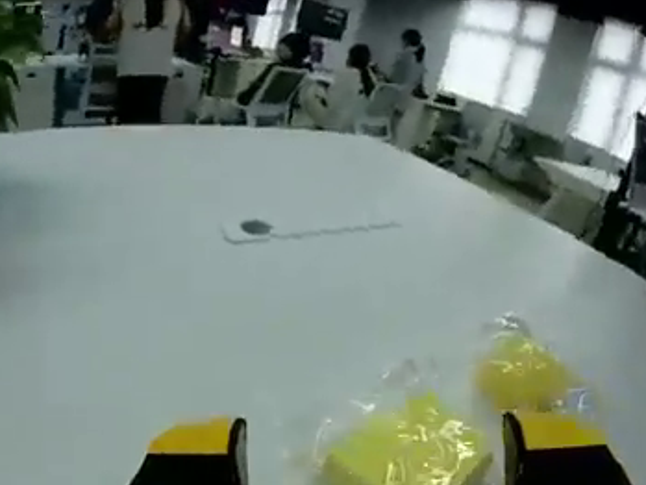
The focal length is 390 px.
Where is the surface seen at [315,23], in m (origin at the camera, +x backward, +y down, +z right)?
(-3.312, -2.071, -0.126)

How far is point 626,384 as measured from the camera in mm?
326

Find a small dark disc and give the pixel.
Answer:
(258, 230)

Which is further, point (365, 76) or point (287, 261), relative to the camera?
point (365, 76)

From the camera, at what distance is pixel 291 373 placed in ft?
0.98

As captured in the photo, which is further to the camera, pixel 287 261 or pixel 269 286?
pixel 287 261

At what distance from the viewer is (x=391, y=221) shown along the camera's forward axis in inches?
24.57

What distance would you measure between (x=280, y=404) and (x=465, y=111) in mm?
5052

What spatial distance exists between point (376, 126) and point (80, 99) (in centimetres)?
235.3

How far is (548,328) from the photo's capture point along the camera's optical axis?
41.6cm

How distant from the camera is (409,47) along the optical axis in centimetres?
328.3

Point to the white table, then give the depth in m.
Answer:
[110,274], 0.356 m

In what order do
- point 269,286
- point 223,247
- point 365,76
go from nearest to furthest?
point 269,286, point 223,247, point 365,76

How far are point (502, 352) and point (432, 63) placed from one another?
19.848 ft

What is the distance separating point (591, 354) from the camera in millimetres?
375

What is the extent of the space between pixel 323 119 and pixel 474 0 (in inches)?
147.30

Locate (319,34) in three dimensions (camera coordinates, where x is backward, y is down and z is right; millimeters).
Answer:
(-3396, -1992, -86)

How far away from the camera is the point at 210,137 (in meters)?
0.88

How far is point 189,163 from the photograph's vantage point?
0.69 meters
